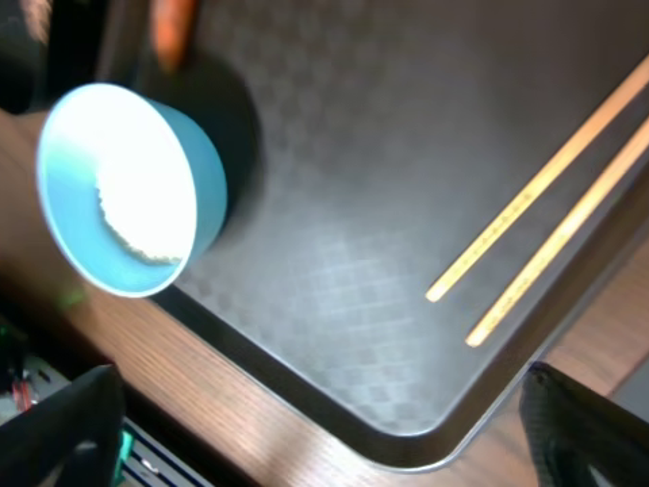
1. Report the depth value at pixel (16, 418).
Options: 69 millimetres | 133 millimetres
69 millimetres
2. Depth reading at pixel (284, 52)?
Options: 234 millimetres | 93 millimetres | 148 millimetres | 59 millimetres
234 millimetres
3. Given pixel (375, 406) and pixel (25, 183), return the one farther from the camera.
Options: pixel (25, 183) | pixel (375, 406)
pixel (25, 183)
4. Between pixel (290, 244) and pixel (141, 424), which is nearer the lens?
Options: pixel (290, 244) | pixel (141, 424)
pixel (290, 244)
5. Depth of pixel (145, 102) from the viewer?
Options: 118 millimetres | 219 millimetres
219 millimetres
